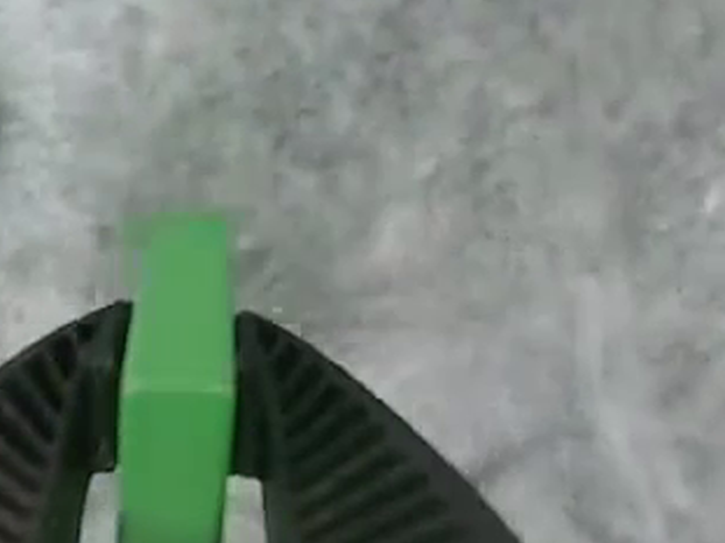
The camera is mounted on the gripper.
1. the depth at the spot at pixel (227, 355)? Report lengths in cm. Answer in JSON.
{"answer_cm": 10.4}
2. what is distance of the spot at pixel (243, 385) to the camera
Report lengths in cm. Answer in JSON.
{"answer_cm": 11.1}
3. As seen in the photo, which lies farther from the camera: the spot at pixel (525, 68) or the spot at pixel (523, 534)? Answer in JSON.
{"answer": "spot at pixel (523, 534)"}
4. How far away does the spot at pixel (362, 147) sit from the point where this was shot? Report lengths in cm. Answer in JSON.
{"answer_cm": 12.5}
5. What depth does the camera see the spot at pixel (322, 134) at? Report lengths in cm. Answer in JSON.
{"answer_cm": 12.4}
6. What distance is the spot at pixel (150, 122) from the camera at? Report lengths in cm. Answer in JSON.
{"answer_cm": 12.2}
